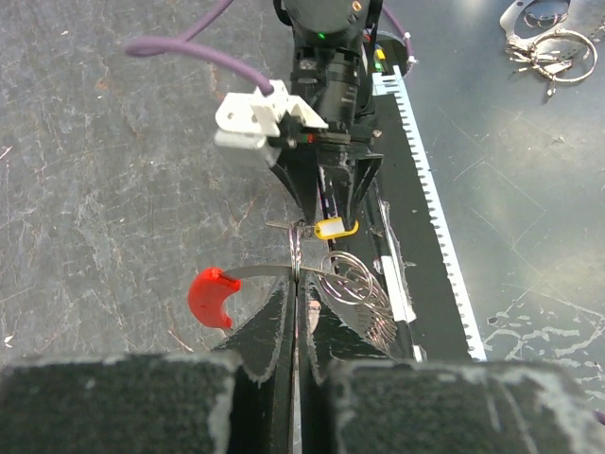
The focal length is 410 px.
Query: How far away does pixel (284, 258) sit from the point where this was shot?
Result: 43.5 cm.
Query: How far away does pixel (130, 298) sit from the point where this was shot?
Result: 41.7 cm.
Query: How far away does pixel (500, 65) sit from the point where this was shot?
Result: 54.9 cm.
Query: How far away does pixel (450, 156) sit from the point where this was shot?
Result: 48.7 cm.
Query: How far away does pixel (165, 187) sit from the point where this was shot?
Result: 47.2 cm.
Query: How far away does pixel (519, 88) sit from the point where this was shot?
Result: 53.2 cm.
